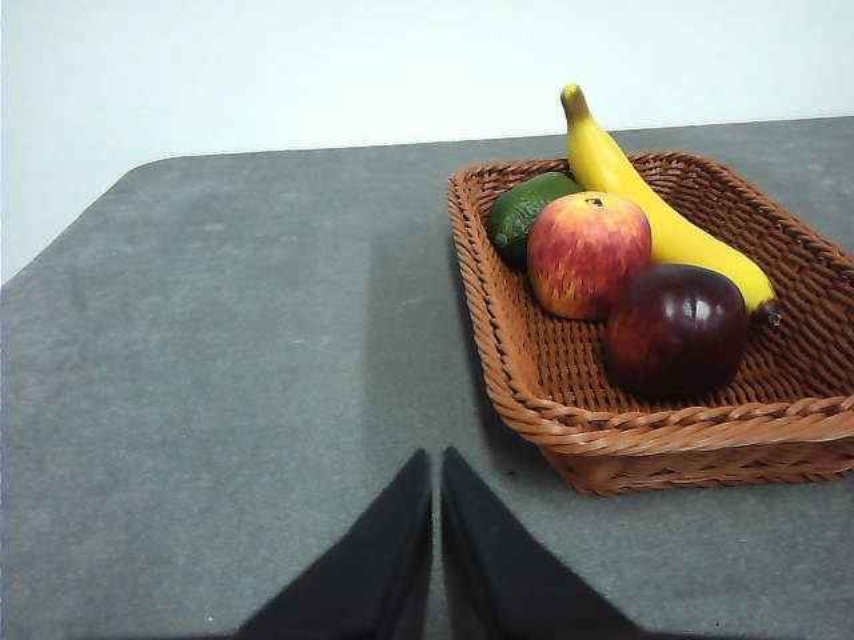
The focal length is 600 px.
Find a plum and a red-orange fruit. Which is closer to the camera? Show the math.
Plum: pixel (677, 327), depth ~ 26.6 cm
Red-orange fruit: pixel (587, 255), depth ~ 32.3 cm
Depths: 26.6 < 32.3
Answer: plum
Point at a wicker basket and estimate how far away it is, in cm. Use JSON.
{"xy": [641, 442], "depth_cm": 20.7}
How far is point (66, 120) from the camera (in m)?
0.661
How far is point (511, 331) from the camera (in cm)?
29.0
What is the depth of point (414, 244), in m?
0.481
